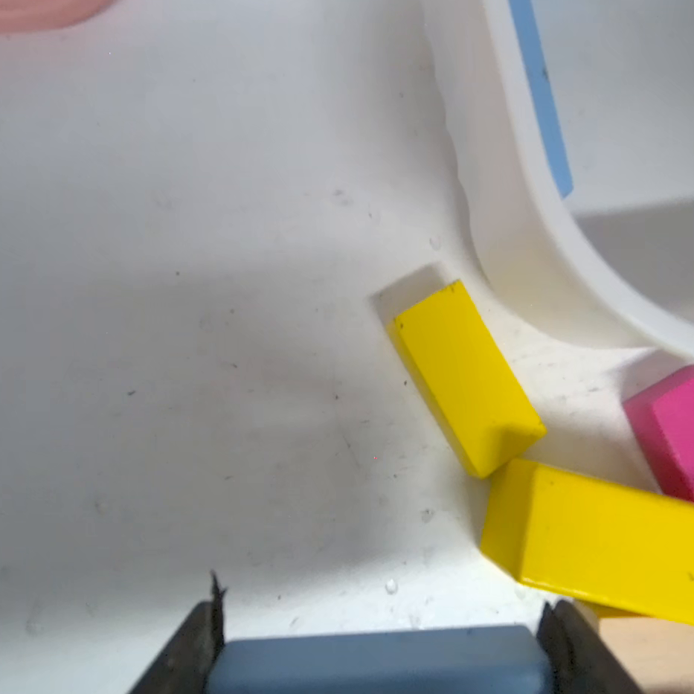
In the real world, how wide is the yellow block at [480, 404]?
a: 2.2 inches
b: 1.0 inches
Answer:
b
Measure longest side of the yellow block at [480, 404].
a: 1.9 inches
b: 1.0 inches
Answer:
a
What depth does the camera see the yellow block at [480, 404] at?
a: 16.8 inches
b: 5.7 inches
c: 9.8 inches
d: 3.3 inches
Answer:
b
